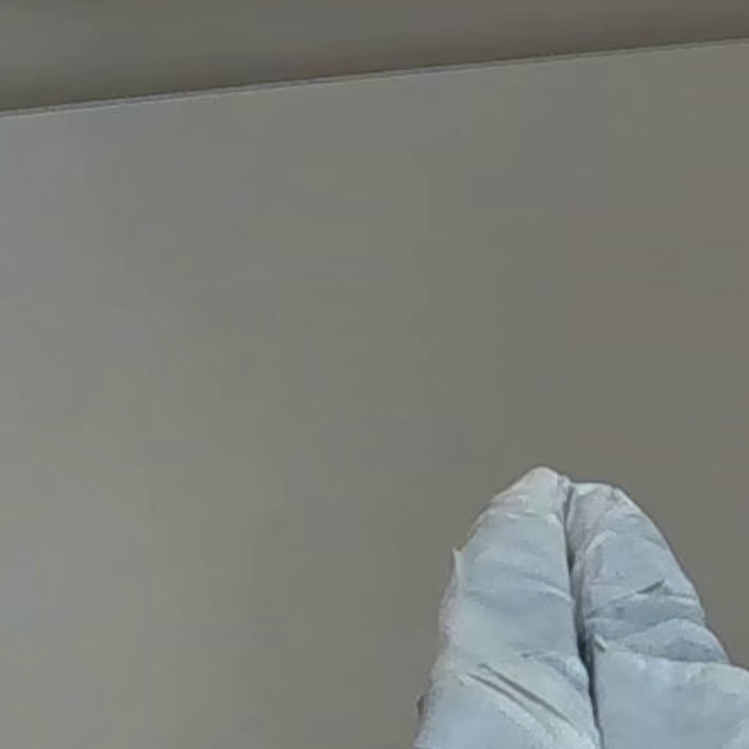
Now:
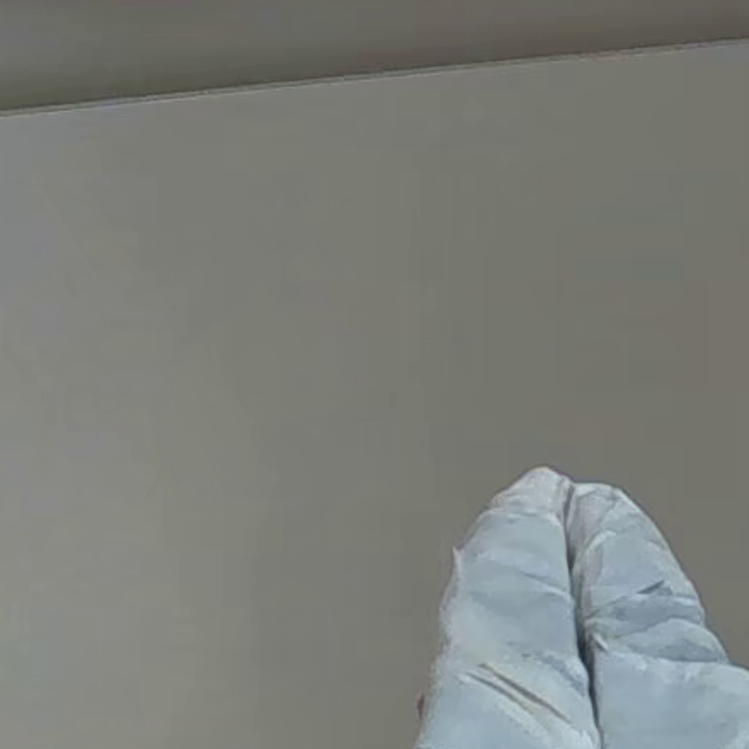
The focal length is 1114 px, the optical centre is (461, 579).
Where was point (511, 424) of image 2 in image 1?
[511, 425]
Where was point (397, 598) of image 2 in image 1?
[397, 599]
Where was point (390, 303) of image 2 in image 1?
[390, 305]
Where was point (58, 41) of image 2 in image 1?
[57, 43]
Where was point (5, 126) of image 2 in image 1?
[5, 128]
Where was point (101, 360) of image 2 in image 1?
[100, 361]
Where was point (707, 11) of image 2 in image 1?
[707, 11]
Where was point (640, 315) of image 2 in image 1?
[640, 316]
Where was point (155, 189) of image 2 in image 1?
[155, 191]
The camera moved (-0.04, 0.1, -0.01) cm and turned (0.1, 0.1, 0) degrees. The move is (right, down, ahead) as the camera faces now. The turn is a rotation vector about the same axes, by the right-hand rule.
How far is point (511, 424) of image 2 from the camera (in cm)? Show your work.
Same point in image 1: (511, 425)
Lens distortion: small
With the camera's turn undone = (511, 425) rotated by (-0.1, -0.1, 0) degrees = (509, 427)
Parallax in y = 427 - 424 = 3 px, too small to triangulate
Depth ≈ 40.2 cm
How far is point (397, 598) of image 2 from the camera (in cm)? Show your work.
Same point in image 1: (397, 599)
Lens distortion: small
With the camera's turn undone = (397, 599) rotated by (-0.1, -0.1, 0) degrees = (395, 601)
Parallax in y = 601 - 598 = 3 px, too small to triangulate
Depth ≈ 45.1 cm
